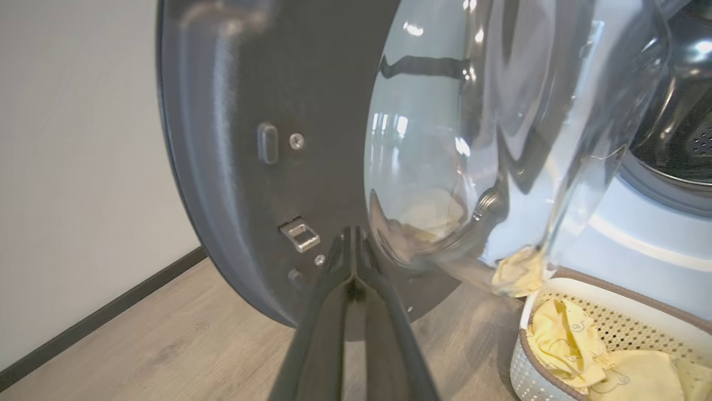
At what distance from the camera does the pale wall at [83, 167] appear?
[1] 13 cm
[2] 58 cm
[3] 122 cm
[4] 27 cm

2

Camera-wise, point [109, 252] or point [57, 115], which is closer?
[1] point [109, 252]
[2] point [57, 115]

2

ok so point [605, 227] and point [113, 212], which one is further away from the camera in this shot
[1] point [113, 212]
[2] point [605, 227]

1

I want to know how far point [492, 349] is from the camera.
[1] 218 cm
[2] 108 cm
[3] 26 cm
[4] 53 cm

4

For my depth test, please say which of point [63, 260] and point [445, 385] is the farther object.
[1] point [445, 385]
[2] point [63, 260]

2

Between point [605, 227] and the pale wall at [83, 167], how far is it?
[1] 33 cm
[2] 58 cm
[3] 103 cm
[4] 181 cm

3

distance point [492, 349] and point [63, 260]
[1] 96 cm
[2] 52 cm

1

